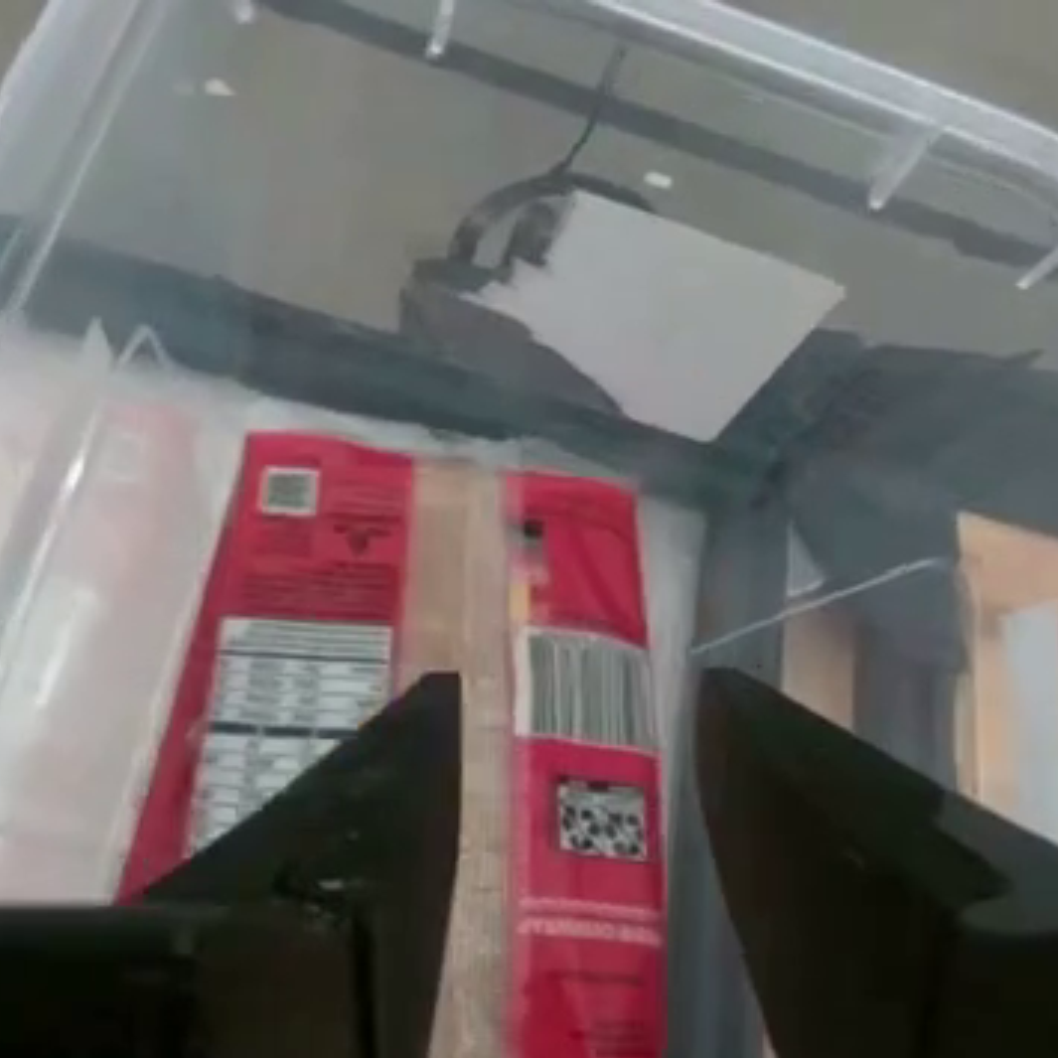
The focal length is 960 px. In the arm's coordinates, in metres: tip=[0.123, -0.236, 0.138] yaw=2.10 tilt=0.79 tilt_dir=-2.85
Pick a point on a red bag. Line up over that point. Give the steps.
Red bag: at (317, 558)
Going straight down, the gripper lands at: (397, 838)
Error right in the image ≈ -0.025 m
Error up in the image ≈ 0.058 m
Image right, in the arm's axes = (cos(yaw), sin(yaw)) = (cos(2.10), sin(2.10)) = (-0.505, 0.863)
Image up, in the arm's axes = (-sin(yaw), cos(yaw)) = (-0.863, -0.505)
Move = error right · image right + error up · image up = -0.025 · (-0.505, 0.863) + 0.058 · (-0.863, -0.505) = (-0.037, -0.051) m
New position = tip + move = (0.123, -0.236) + (-0.037, -0.051) = (0.086, -0.287) m
Length of the move = √((-0.037)² + (-0.051)²) = 0.063 m
Lined up before the move (within 0.02 m)? 0.063 ≥ 0.02, so no
